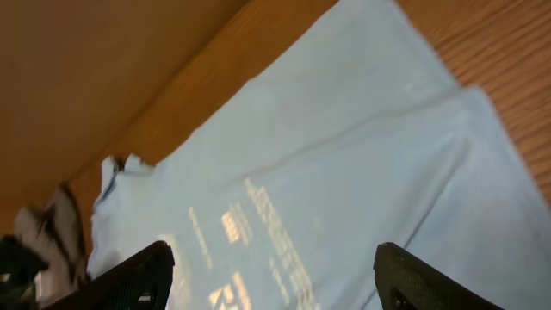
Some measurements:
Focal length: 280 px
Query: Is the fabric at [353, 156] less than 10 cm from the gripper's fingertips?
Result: No.
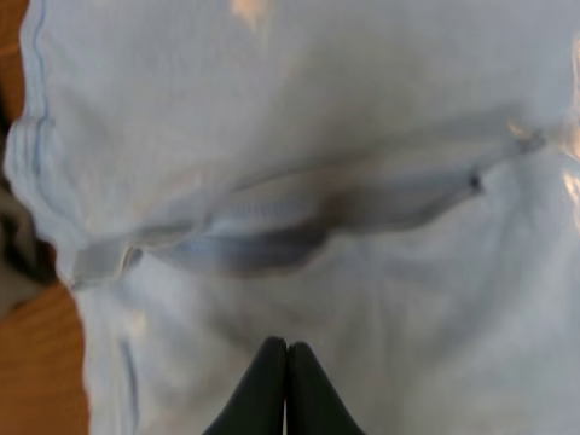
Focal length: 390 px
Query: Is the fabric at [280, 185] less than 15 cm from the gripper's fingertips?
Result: Yes.
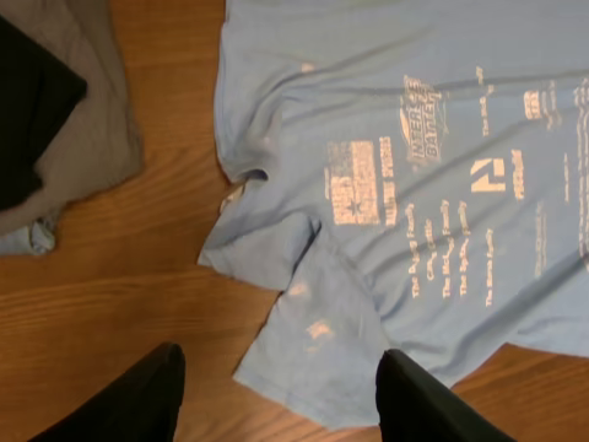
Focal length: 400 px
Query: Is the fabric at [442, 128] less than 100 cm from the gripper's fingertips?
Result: Yes.
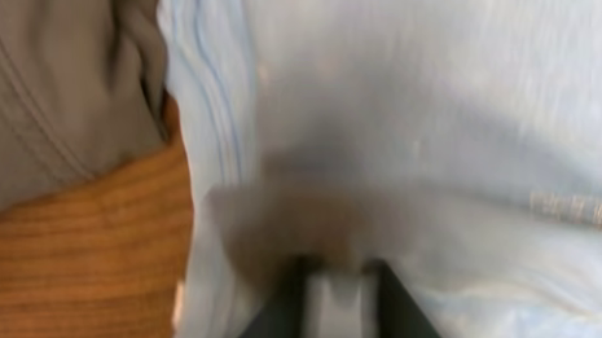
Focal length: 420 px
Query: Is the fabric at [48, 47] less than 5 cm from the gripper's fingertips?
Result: No.
